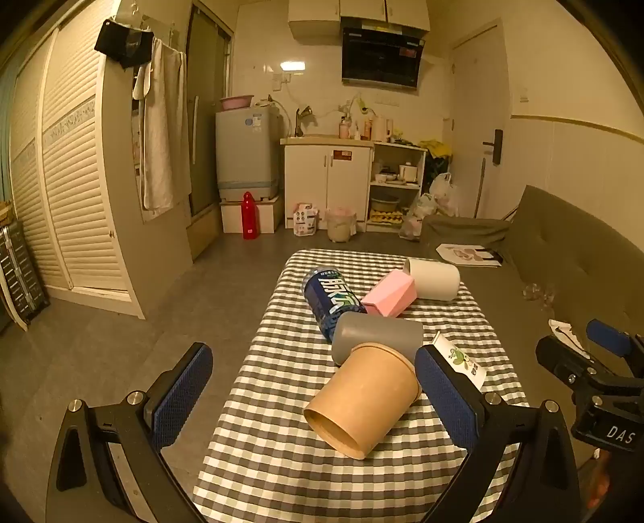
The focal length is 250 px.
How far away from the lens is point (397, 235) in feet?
6.878

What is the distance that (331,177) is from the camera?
1.927 metres

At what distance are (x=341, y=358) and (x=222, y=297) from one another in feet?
3.723

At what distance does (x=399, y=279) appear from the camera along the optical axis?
14.86 inches

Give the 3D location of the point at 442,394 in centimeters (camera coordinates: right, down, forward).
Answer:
(4.8, 4.4, 7.5)

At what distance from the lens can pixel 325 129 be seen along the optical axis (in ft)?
6.765

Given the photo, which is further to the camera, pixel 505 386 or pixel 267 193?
pixel 267 193

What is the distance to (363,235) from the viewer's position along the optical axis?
2060 millimetres

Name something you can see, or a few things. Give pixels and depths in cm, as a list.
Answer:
- blue can [328,300]: 32.0 cm
- brown cup [362,402]: 18.1 cm
- grey cup [378,334]: 26.5 cm
- checkered table [282,475]: 17.5 cm

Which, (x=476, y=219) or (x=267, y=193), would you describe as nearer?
(x=476, y=219)

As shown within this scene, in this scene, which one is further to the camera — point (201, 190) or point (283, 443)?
point (201, 190)

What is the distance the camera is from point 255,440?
0.208 metres

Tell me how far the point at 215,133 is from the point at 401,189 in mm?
1736

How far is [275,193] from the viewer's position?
202.1 centimetres

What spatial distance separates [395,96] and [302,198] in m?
1.399

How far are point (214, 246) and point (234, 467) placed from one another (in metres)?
1.852

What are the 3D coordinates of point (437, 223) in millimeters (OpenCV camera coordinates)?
(639, -263, 1139)

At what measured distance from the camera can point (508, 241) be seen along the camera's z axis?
1.030 m
